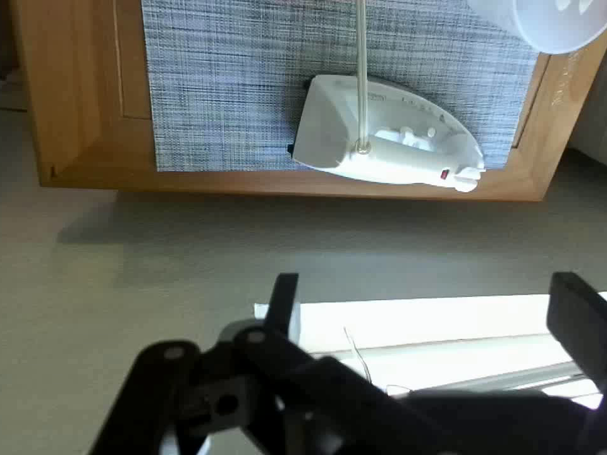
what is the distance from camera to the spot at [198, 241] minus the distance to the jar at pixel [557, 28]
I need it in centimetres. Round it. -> 17 cm
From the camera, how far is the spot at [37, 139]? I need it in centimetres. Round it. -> 50 cm
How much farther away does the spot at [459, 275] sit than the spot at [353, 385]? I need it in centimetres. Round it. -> 53 cm
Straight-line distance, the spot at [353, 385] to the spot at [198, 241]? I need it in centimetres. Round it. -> 54 cm
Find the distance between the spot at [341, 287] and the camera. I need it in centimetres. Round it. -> 58 cm
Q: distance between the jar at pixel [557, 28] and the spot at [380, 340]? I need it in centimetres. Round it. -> 39 cm
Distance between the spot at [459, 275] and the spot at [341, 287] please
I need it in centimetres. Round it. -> 17 cm
